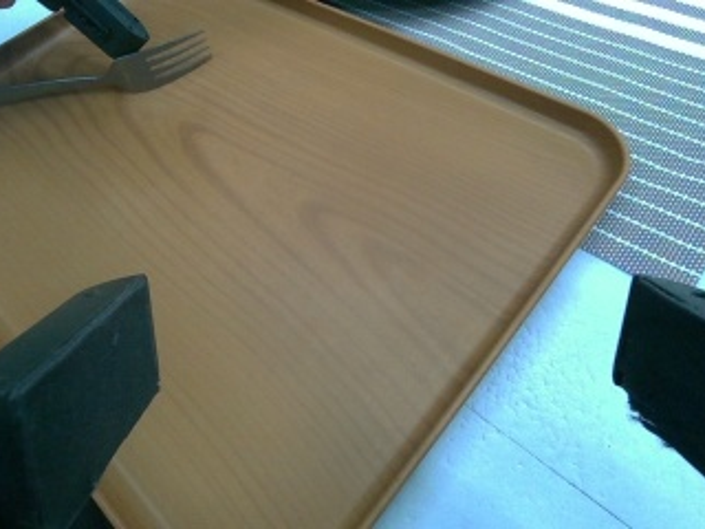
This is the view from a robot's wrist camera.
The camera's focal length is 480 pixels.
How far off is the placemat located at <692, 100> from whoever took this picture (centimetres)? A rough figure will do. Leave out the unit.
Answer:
25
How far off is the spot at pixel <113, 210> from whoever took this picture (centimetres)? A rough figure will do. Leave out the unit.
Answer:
25
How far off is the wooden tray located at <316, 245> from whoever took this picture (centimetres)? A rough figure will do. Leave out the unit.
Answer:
22
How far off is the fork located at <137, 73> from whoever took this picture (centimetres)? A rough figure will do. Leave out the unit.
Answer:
30
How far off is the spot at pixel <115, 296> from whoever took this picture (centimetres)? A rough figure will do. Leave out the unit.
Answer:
8
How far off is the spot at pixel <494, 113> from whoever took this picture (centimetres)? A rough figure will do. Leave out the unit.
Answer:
26
